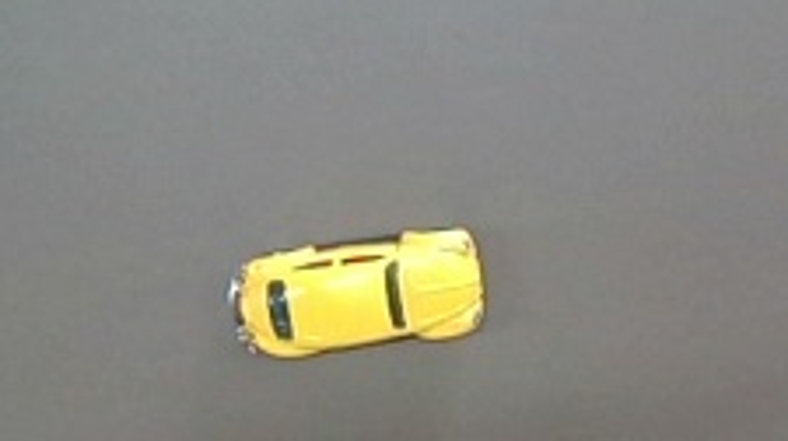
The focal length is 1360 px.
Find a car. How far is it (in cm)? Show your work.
Pixel: (411, 285)
Edge pixels: (233, 309), (480, 279)
Size in the image = √((480 - 233)² + (309 - 279)²) = 249 px
Physical size ≈ 10.8 cm
Distance from the camera = focal length × physical size / size in the image = 1360 × 10.8 / 249 = 59.0 cm
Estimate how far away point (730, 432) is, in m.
0.625
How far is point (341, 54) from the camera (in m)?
0.591
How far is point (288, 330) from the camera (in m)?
0.584
